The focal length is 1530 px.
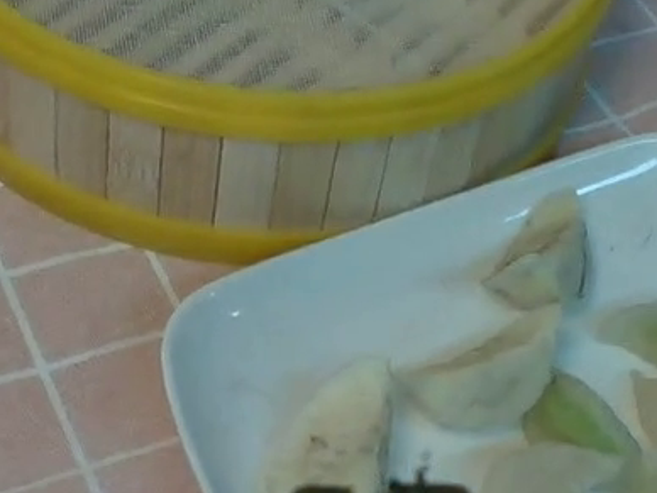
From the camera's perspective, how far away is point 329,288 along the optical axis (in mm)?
483

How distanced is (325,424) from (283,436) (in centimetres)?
1.8

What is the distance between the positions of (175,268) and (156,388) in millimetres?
49

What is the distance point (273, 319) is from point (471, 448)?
0.072 m

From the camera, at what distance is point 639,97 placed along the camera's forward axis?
23.16 inches

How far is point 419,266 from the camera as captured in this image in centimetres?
50.0

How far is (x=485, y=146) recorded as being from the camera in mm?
505

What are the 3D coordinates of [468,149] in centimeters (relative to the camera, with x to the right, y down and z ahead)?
(4.6, -3.2, 49.9)

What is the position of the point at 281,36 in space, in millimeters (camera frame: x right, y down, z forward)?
(-16, -74, 538)

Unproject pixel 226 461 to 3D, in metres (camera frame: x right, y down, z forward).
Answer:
(-0.029, 0.061, 0.438)

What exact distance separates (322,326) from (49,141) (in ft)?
0.344

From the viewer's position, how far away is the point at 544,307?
481 mm

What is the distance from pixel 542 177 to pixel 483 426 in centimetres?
10.5

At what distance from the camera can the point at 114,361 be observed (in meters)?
0.471

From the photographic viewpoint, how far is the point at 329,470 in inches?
16.80

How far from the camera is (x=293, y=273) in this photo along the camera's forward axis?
477 mm

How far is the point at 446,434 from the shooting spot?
457 millimetres
